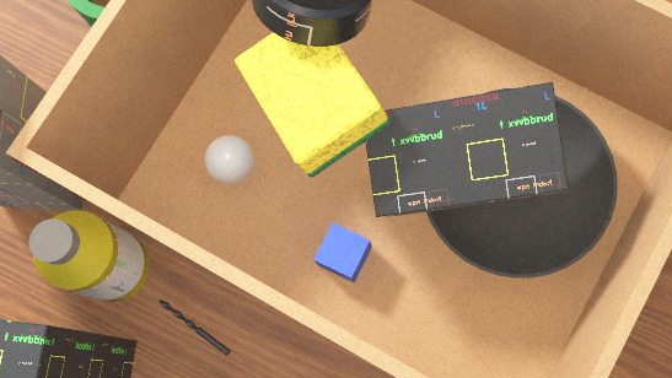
Query: What distance separates the ball @ 229,158 from the camera (inches)? Leave out the unit.
Result: 26.7
Query: Can you tell me whether the point at 466,26 or the point at 462,169 is closer to the camera?
Result: point at 462,169
Query: Tell me the distance between the point at 41,184 and the point at 462,169. Answer in inches. Leave out the unit.
Result: 12.5
Query: Hey, which is nearer the camera, the point at 568,1 or the point at 302,181?
Result: point at 568,1
Query: Camera-to-point at 584,182 range (inches)? Leave out the unit.
Result: 26.4
Query: If I'm looking through this camera, how far away is the point at 41,184 (inches)? Leave out the unit.
Result: 25.4
Query: Tell me how far into the scene the point at 571,291 sits, measured from the camera. Answer in inches. Leave out the unit.
Result: 26.2
